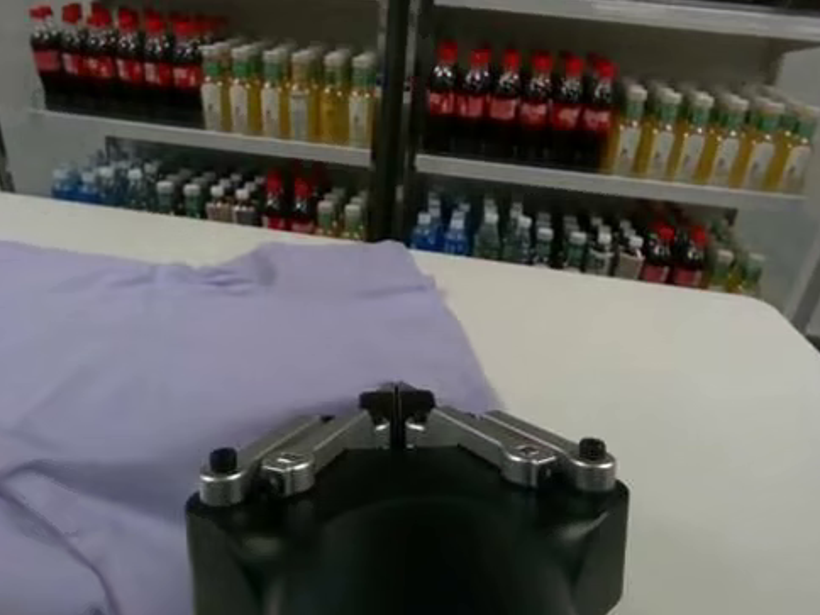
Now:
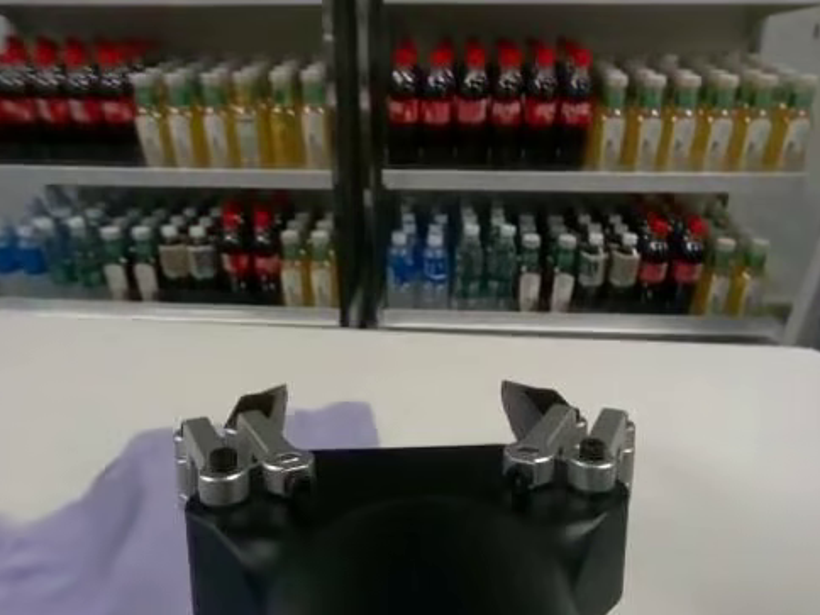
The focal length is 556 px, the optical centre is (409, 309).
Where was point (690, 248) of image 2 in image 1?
[691, 256]
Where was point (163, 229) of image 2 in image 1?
[212, 189]
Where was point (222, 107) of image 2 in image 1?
[279, 83]
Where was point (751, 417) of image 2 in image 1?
[689, 331]
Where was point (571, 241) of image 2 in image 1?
[581, 238]
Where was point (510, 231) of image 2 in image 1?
[526, 223]
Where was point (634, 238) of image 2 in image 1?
[640, 241]
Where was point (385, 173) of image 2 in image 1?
[418, 158]
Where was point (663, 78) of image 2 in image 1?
[679, 96]
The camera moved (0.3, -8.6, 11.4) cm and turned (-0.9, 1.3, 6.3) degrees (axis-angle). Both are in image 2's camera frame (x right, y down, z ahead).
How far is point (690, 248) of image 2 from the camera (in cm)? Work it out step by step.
Same point in image 1: (691, 256)
Lens distortion: small
Without the rotation = (691, 256) rotated by (0.9, -1.3, -6.3) degrees = (668, 218)
Disparity in y = 218 − 248 = -30 px
Pixels from centre = 218 − 309 = -91 px
Depth = (focal length × move down − pixels from centre × move ahead) / disparity = (556 × (-8.6) − (-91) × 11.4) / (-30) = (-4781.6 − (-1037.4)) / (-30) = -3744.2 / (-30) = 124.8 cm
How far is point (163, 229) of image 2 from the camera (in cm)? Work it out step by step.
Same point in image 1: (212, 189)
Lens distortion: small
Without the rotation = (212, 189) rotated by (0.9, -1.3, -6.3) degrees = (184, 202)
Disparity in y = 202 − 229 = -27 px
Pixels from centre = 202 − 309 = -107 px
Depth = (focal length × move down − pixels from centre × move ahead) / disparity = (556 × (-8.6) − (-107) × 11.4) / (-27) = (-4781.6 − (-1219.8)) / (-27) = -3561.8 / (-27) = 131.9 cm
